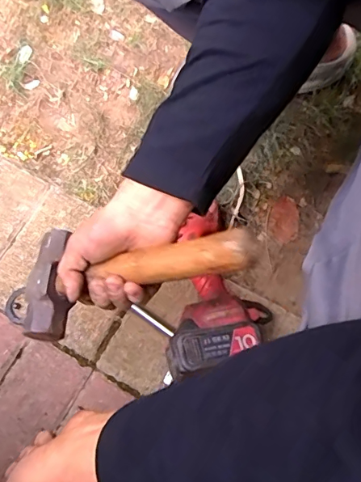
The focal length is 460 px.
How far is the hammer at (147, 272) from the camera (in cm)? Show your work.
Edges: (31, 269), (249, 267)
Physical size parallel to the image plane ≈ 20.1 cm
Size in pixels = √((249 - 31)² + (269 - 267)²) = 218 px
Depth = focal length · physical size / size in pixels = 460 · 20.1 / 218 = 42.4 cm
